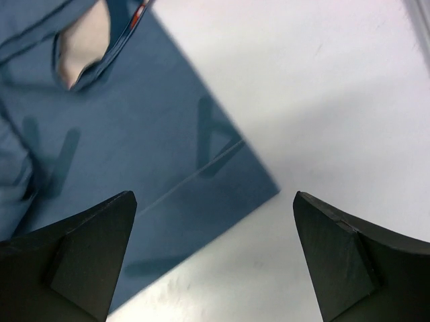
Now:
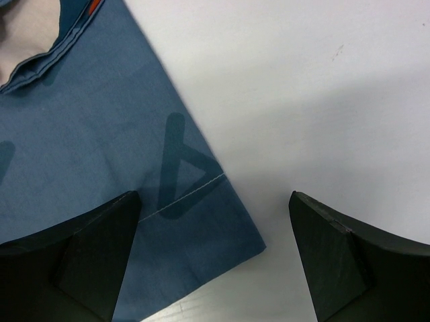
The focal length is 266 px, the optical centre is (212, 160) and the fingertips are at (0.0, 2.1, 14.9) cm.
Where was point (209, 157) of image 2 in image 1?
[232, 127]
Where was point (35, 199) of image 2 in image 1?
[100, 171]
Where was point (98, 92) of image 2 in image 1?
[143, 86]
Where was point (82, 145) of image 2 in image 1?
[134, 126]
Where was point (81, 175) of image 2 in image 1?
[135, 149]
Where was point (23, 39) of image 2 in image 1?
[81, 49]
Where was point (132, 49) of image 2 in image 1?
[165, 52]
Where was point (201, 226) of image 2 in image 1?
[229, 181]
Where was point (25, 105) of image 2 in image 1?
[87, 99]
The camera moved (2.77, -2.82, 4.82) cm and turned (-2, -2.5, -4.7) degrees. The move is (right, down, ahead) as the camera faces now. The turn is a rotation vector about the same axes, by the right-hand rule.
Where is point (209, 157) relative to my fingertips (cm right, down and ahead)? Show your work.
Same point in image 1: (232, 127)
Lens distortion: small
With the camera's turn undone = (232, 127) rotated by (2, 2.5, 4.7) degrees = (247, 120)
Shift in x = 247 − 209 = 38 px
Pixels from centre = 247 − 212 = 35 px
Depth = (focal length × move right − pixels from centre × move ahead) / shift = (266 × 2.77 − 35 × 4.82) / 38 = (736.82 − 168.7) / 38 = 568.12 / 38 = 15.0 cm
Right of the camera = (x − centre x) × depth / focal length = (209 − 212) × 15.0 / 266 = -0.2 cm
Down from the camera = (y − centre y) × depth / focal length = (157 − 160) × 15.0 / 266 = -0.2 cm
From the fingertips = (right, down, depth) − fingertips = (-0.2, -0.2, 15.0) − (0.0, 2.1, 14.9) = (-0.2, -2.3, 0.1) cm
Would the fingertips close on that exact spot? no
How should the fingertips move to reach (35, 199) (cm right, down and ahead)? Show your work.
Same point in image 1: (100, 171)
Lens distortion: small
With the camera's turn undone = (100, 171) rotated by (2, 2.5, 4.7) degrees = (113, 153)
Shift in x = 113 − 35 = 78 px
Pixels from centre = 113 − 212 = -99 px
Depth = (focal length × move right − pixels from centre × move ahead) / shift = (266 × 2.77 − (-99) × 4.82) / 78 = (736.82 − (-477.18)) / 78 = 1214 / 78 = 15.6 cm
Right of the camera ≈ -10.6 cm
Down from the camera ≈ 2.3 cm
From the fingertips = (right, down, depth) − fingertips = (-10.6, 2.3, 15.6) − (0.0, 2.1, 14.9) = (-10.6, 0.2, 0.7) cm
Would the fingertips close on that exact spot? no
